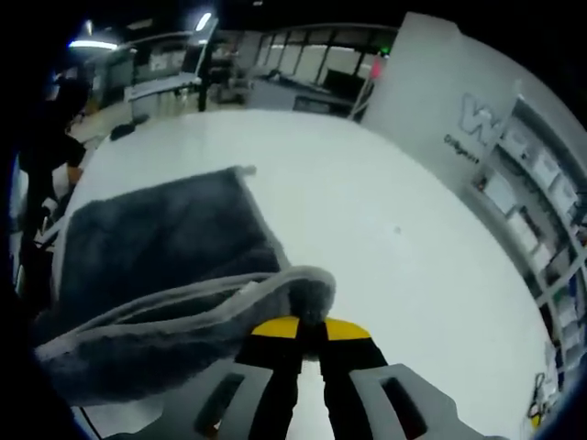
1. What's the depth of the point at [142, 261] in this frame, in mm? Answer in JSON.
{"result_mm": 148}
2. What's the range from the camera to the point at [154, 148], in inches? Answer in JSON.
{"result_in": 12.9}
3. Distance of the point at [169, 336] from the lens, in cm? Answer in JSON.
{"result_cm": 11.0}
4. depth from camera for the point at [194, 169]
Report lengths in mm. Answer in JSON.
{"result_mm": 306}
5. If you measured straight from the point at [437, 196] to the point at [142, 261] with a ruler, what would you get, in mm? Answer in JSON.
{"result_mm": 743}
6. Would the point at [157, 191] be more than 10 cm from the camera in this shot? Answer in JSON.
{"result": true}
